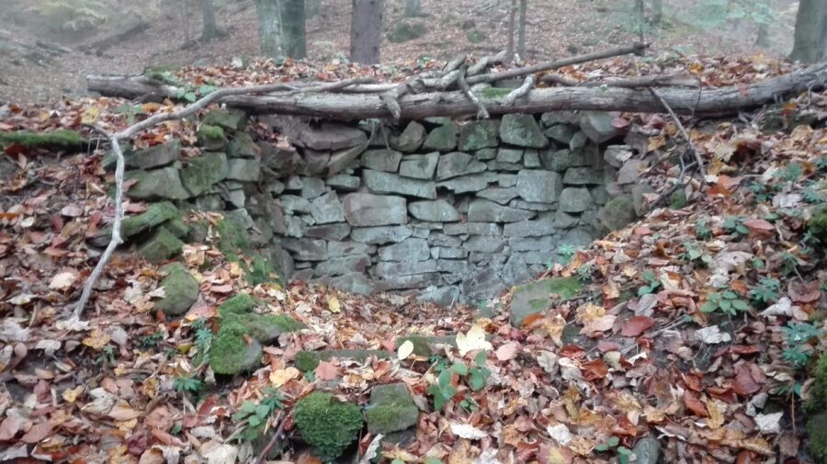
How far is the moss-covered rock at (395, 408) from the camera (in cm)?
193.0
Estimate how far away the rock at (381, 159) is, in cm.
405.4
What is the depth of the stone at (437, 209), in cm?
348.1
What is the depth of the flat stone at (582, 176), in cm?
355.3
